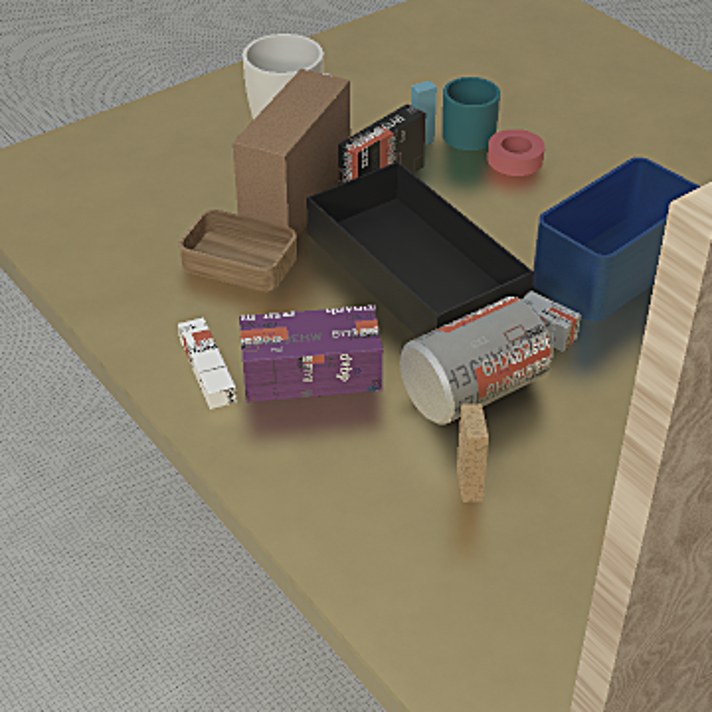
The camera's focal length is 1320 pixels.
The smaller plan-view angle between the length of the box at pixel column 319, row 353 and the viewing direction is 83°.
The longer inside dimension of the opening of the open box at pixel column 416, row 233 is 20.5 cm.
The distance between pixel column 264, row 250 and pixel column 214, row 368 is 18.6 cm.
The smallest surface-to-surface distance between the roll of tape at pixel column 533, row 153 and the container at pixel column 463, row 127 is 0.6 cm.
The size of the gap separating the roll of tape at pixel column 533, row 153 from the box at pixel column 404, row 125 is 6.9 cm.
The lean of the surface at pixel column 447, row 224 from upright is 1°.
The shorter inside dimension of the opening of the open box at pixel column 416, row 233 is 10.3 cm.
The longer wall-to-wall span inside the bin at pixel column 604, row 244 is 14.5 cm.
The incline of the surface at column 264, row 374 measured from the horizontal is 90°.
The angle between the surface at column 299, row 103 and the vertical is 90°.
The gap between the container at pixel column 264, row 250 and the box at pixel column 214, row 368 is 7.1 cm.
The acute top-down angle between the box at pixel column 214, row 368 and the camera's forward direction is 21°.
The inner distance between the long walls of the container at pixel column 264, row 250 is 6.2 cm.
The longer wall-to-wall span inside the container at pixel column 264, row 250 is 9.3 cm.
